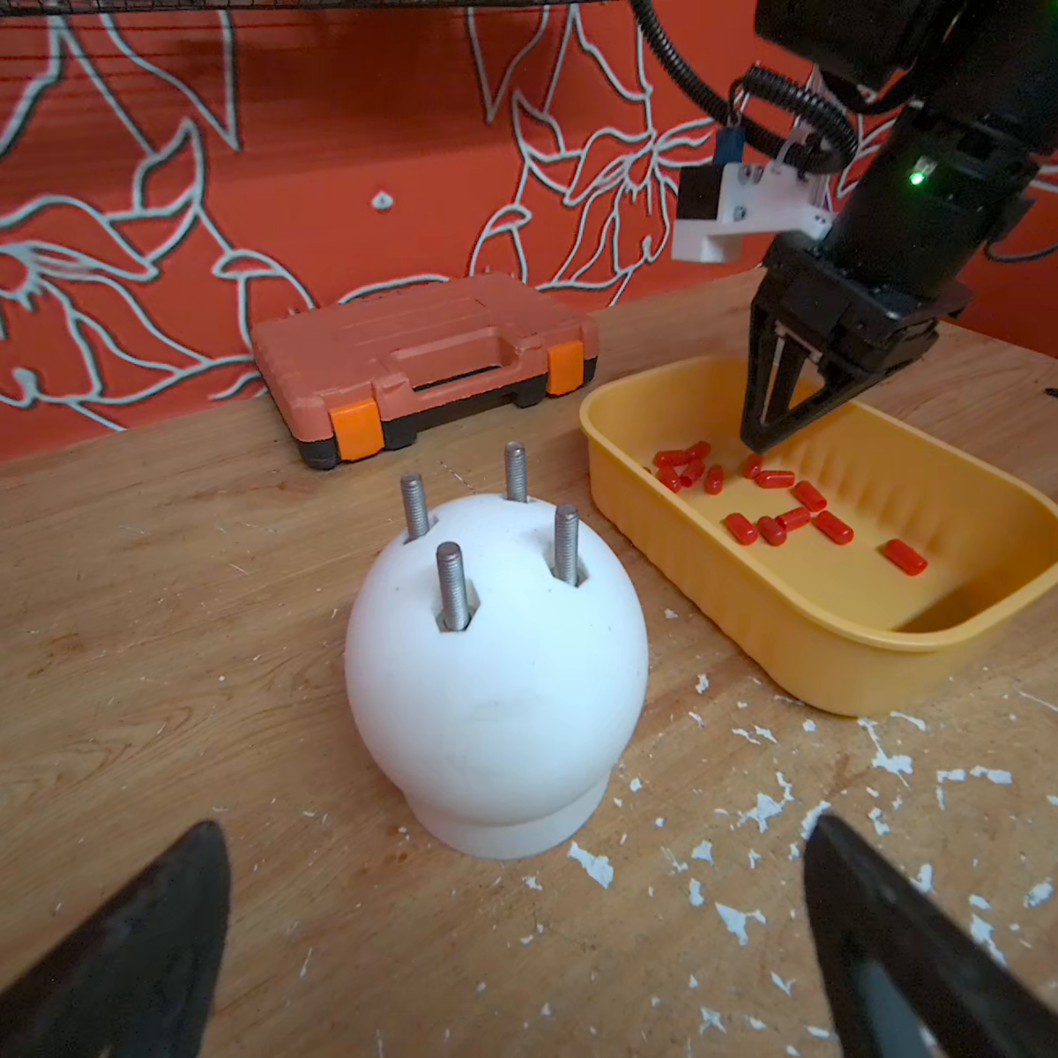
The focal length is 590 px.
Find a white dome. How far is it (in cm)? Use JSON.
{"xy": [491, 659], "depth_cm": 18.1}
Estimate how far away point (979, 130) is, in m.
0.23
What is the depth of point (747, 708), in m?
0.28
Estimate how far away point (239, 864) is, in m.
0.24
